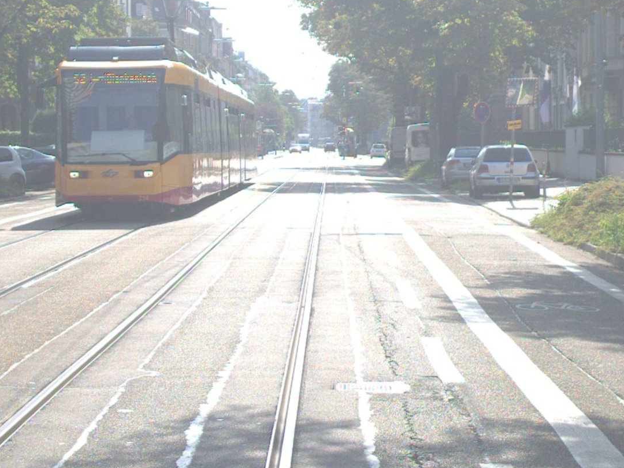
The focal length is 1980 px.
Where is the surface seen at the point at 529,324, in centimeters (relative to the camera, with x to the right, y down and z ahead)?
(180, 74, 1634)

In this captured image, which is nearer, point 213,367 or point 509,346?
point 213,367

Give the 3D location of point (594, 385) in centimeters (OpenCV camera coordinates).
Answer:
(177, 94, 1235)

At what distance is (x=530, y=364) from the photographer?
43.9ft

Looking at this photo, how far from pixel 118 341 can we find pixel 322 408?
3964 mm

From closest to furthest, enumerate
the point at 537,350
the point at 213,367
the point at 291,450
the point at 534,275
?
the point at 291,450, the point at 213,367, the point at 537,350, the point at 534,275

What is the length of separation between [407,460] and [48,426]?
2164 millimetres

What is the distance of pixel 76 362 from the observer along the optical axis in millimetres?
13278

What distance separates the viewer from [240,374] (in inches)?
495

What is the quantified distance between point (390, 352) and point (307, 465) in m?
4.79

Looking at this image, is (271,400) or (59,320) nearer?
(271,400)

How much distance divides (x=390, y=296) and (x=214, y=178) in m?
21.7

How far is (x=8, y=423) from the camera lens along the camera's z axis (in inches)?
413

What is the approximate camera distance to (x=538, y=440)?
9884 millimetres

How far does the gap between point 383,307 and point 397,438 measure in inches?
306

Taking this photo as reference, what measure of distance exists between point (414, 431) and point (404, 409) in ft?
2.59

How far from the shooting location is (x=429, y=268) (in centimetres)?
2238

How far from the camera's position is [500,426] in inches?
407

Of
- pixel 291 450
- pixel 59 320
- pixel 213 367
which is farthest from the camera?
pixel 59 320

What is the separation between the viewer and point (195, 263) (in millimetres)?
23273

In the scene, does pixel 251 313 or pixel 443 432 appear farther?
pixel 251 313

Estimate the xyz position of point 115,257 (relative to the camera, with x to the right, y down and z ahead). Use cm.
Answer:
(-239, 28, 2423)

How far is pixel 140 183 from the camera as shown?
37.0 meters
